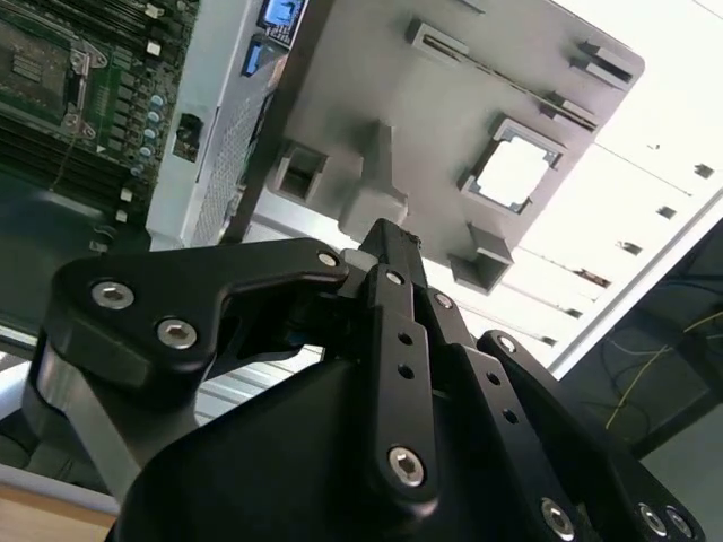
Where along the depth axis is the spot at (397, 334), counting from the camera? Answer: 0.092 meters
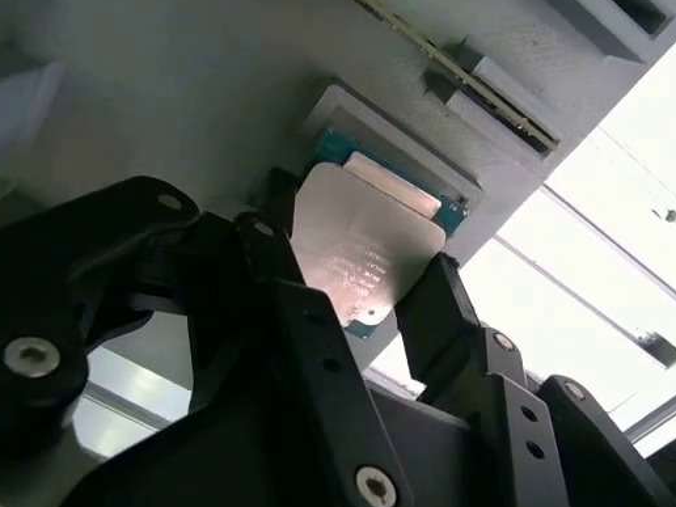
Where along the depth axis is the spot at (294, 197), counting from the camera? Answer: 0.132 meters
